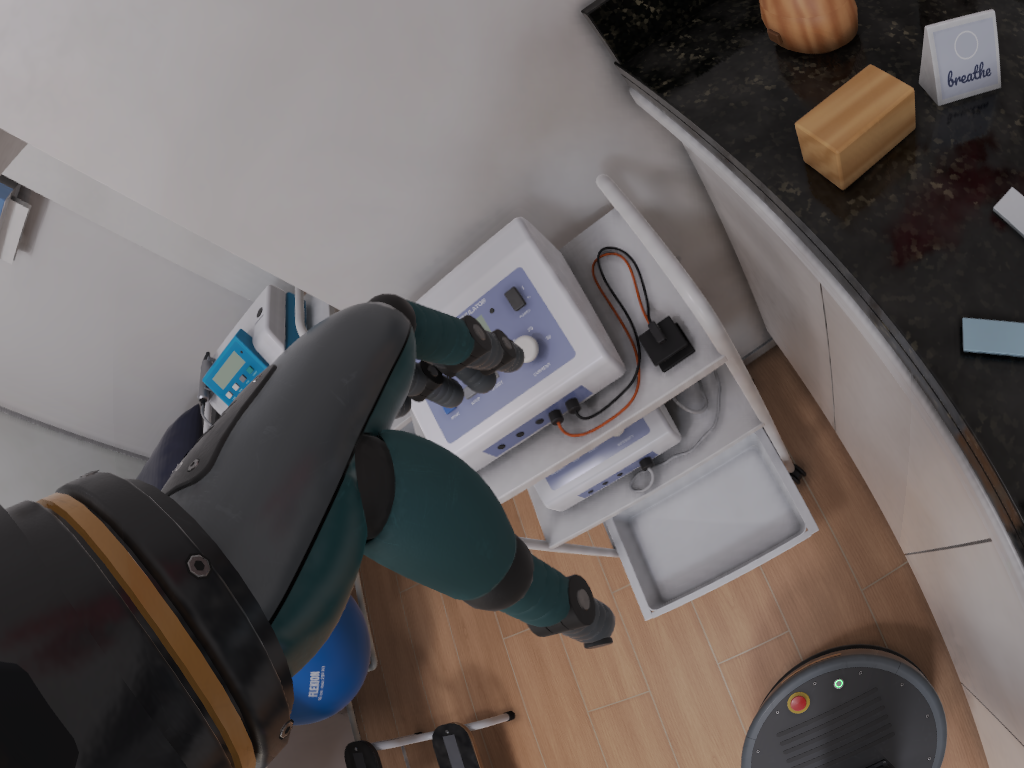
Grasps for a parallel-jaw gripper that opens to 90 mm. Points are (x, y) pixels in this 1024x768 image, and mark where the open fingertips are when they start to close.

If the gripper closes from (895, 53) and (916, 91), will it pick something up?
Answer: No

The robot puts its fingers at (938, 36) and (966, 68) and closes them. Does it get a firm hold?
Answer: Yes

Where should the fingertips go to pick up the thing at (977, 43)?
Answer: [[918, 53], [1001, 42]]

